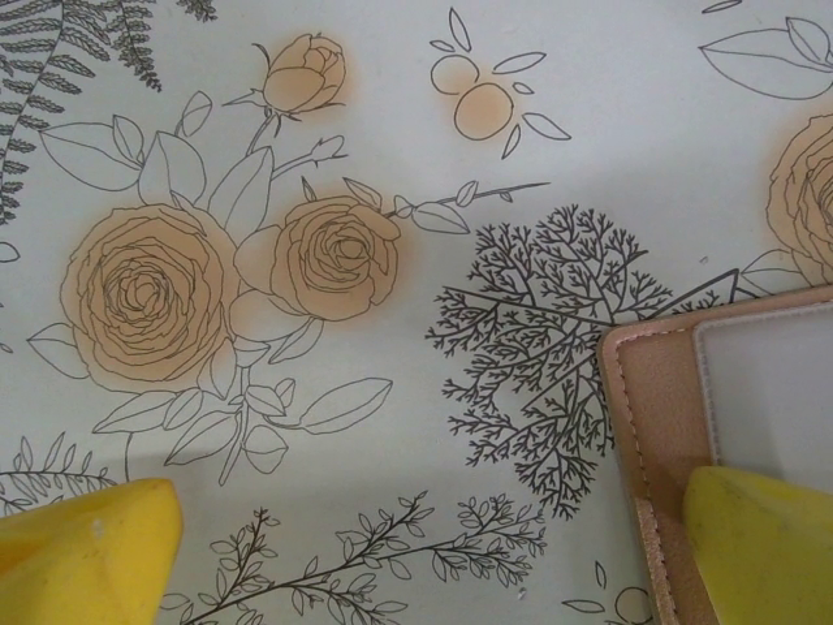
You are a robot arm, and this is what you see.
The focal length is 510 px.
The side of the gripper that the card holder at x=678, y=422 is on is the right.
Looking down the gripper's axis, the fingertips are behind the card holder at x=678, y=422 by 9 millimeters.
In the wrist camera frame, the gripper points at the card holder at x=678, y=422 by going up.
